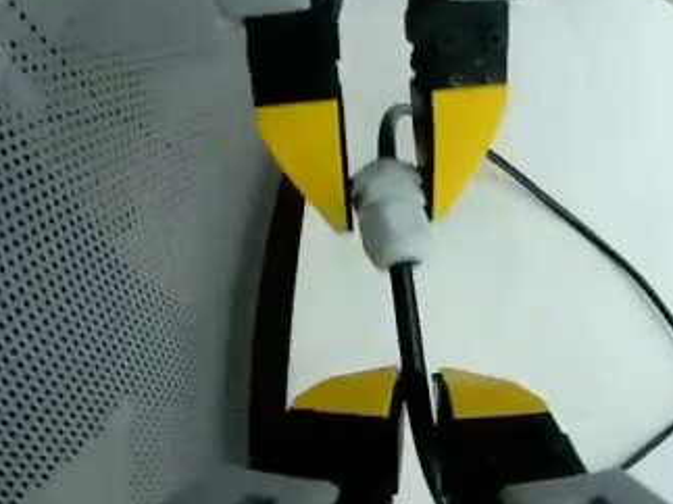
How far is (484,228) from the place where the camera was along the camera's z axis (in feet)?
0.830

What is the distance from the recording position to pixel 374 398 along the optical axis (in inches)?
3.76

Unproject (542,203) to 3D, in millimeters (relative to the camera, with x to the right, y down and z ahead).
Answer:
(135, -30, 267)

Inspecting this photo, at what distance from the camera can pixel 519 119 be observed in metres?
0.288

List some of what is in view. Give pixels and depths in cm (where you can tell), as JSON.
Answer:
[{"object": "gland", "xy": [390, 205], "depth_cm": 11.4}, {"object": "cable", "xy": [405, 309]}]

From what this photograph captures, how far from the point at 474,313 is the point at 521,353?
37mm

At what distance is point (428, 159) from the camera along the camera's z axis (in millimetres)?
113

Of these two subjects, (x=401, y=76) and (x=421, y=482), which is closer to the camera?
(x=421, y=482)

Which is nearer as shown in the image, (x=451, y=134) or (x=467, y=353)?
(x=451, y=134)

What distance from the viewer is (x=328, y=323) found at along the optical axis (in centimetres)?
22.0

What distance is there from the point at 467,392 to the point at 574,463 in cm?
3.5

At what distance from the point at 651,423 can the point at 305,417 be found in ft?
0.852

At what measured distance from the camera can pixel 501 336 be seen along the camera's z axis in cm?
23.1

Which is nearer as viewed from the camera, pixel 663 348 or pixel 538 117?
pixel 663 348

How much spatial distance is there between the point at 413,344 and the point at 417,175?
0.047 m

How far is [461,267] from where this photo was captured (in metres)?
0.241

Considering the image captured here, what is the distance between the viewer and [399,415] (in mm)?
92

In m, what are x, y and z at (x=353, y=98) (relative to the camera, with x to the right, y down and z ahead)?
(0.009, -0.097, 0.269)
